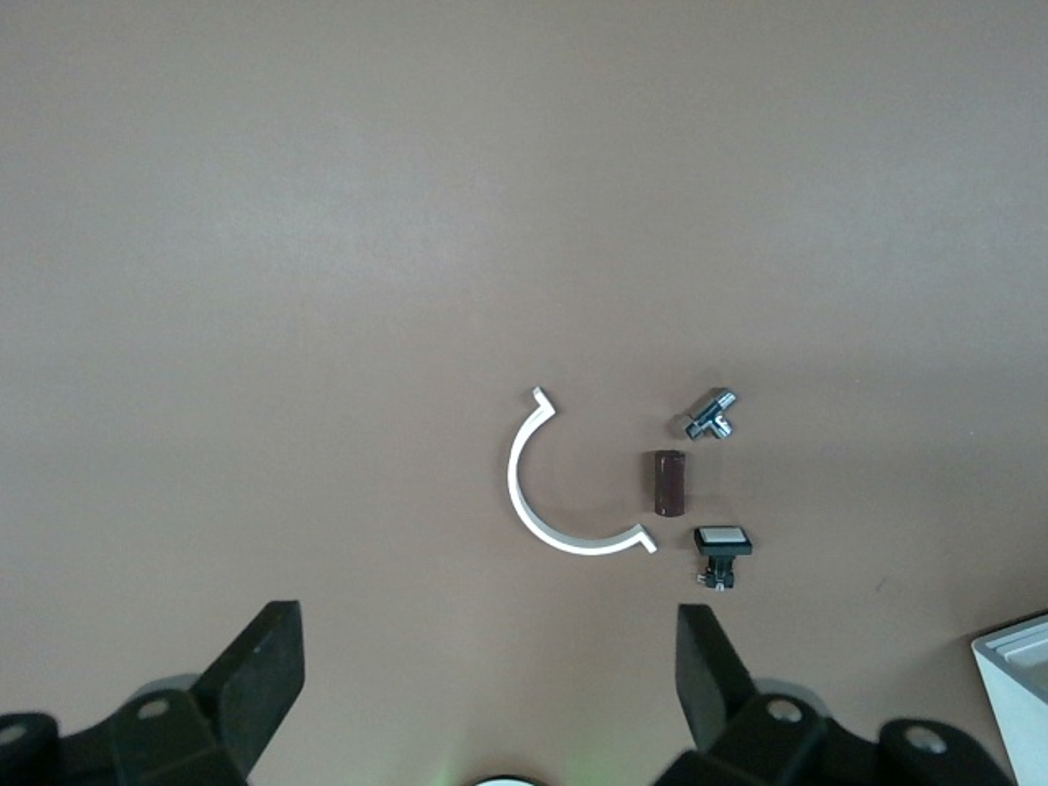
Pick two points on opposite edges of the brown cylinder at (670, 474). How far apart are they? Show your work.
Real span ≈ 6.5 cm
Endpoints: (670, 451), (670, 516)
Span in the image = 516 - 451 = 65 px
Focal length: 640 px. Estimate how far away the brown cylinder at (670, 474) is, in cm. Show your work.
Distance = focal length × real span / span in the image = 640 × 6.5 / 65 = 64.0 cm
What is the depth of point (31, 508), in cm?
66.7
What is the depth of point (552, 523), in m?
0.654
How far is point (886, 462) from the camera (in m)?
0.632
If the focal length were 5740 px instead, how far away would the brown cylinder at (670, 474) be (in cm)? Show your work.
Distance = focal length × real span / span in the image = 5740 × 6.5 / 65 = 574.0 cm
